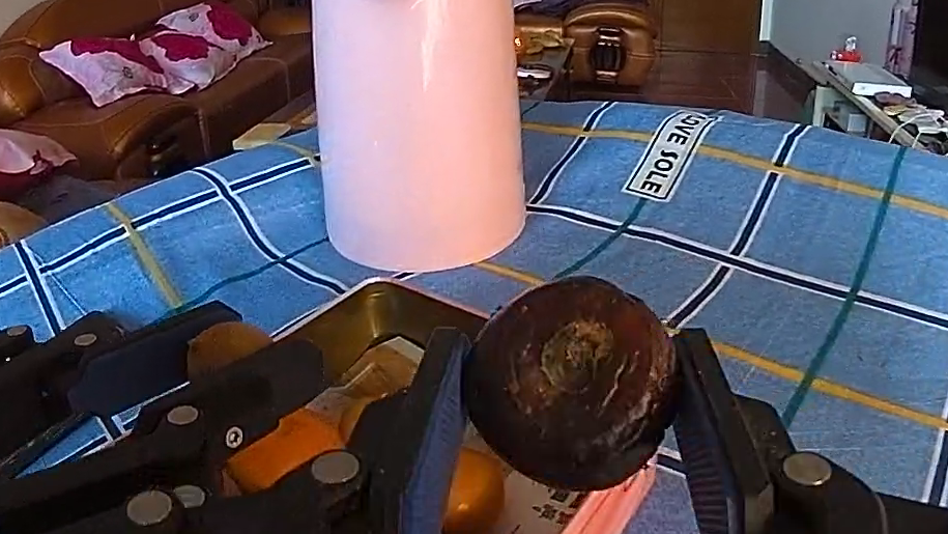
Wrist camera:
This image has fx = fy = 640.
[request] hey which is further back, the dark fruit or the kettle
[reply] kettle
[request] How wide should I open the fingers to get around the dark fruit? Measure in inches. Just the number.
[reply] 1.4
